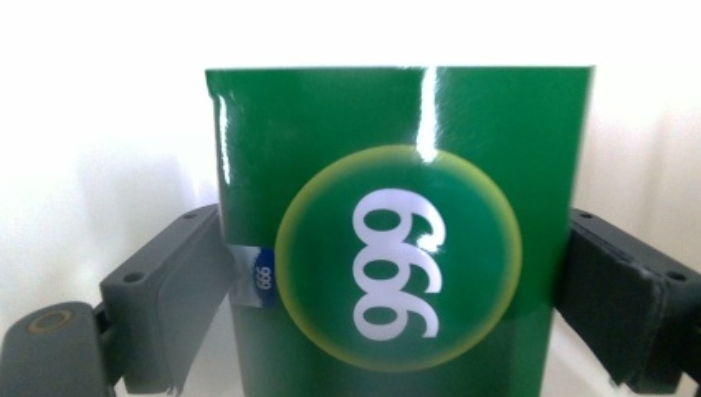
> Depth to the green box at (397, 232), please. (Unit: cm) A rough figure will do.
About 7 cm from the camera.
> Depth to the surface at (52, 101), please. (Unit: cm) A rough figure will do.
About 16 cm from the camera.
> Depth to the surface at (386, 100), please. (Unit: cm) A rough figure will do.
About 7 cm from the camera.
> Depth to the surface at (491, 118), please. (Unit: cm) A rough figure will do.
About 7 cm from the camera.
> Depth to the surface at (47, 17), please. (Unit: cm) A rough figure will do.
About 15 cm from the camera.
> Depth to the surface at (581, 243), please. (Unit: cm) A rough figure will do.
About 8 cm from the camera.
> depth from camera for the surface at (586, 20)
(Unit: cm) A rough figure will do.
Close to 13 cm.
> Depth of the surface at (134, 234) from the viewer? (Unit: cm) A rough figure will do.
Roughly 17 cm from the viewpoint.
